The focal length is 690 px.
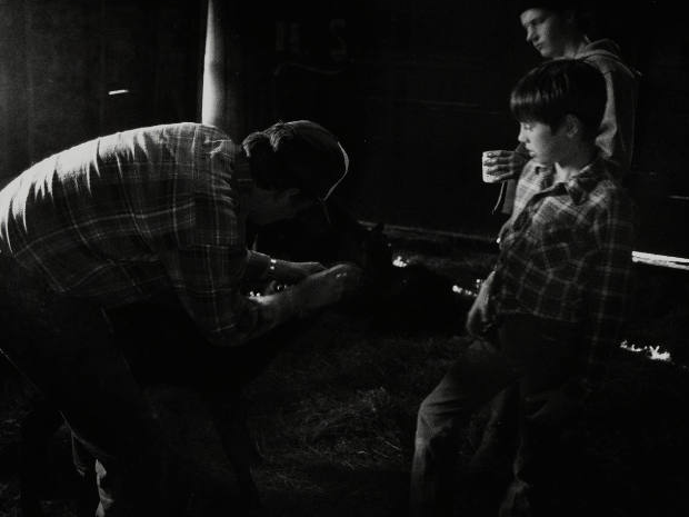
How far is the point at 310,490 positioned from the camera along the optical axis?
11.5 feet

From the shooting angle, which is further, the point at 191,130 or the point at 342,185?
the point at 342,185

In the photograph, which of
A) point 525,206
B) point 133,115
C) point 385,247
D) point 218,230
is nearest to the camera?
point 218,230

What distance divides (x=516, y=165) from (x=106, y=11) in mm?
3968

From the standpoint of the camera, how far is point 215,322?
2.27 metres

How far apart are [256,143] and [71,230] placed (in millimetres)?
682

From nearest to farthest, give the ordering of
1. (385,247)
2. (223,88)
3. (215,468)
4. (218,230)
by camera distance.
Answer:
(218,230), (215,468), (385,247), (223,88)

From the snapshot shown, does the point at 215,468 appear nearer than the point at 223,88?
Yes

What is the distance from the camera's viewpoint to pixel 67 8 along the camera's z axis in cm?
523

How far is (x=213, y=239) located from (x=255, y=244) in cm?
185

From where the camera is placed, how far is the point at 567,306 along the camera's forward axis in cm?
264

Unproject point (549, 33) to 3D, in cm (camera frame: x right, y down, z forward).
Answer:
(113, -124, 382)

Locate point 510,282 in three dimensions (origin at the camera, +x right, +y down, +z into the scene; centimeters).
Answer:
(66, 10, 276)

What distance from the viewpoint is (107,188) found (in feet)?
7.41

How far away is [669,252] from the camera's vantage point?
7843 mm

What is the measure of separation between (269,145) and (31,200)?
84 centimetres

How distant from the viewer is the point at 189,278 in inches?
87.3

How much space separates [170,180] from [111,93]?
4189 millimetres

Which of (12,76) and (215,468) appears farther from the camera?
(12,76)

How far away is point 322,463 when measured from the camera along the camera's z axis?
3.76 metres

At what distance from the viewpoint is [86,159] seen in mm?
2315

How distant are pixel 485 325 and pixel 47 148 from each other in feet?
12.9

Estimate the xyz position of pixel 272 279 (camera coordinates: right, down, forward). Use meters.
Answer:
(-0.33, 0.10, 3.13)
